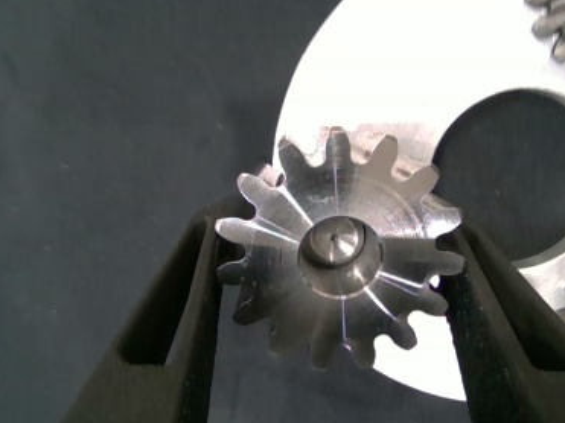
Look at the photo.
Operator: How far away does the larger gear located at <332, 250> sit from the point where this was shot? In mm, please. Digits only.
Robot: 104
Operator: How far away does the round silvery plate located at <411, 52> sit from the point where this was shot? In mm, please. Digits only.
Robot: 136
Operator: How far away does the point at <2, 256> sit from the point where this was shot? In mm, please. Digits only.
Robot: 157
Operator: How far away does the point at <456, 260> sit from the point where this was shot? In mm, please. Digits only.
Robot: 99
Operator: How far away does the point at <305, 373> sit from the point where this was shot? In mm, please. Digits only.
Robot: 161
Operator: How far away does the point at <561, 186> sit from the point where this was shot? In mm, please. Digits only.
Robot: 146
